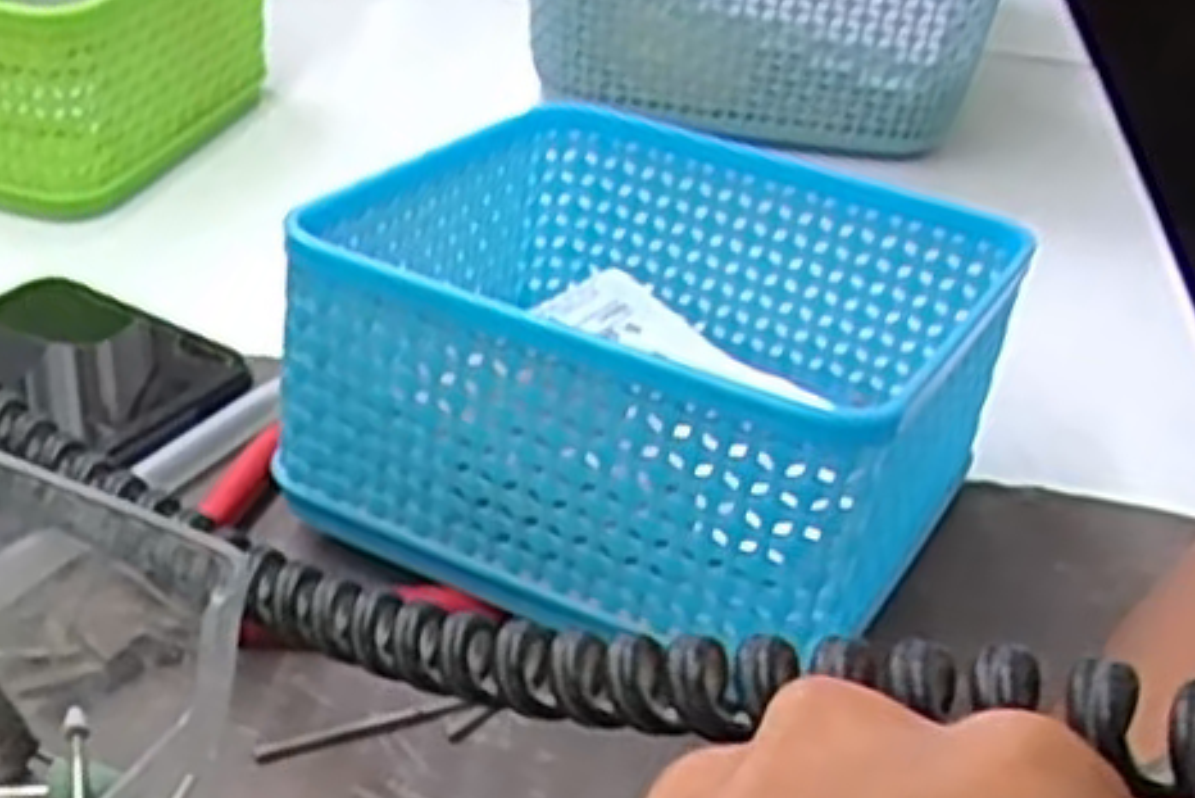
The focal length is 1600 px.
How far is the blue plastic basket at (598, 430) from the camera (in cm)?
35.5
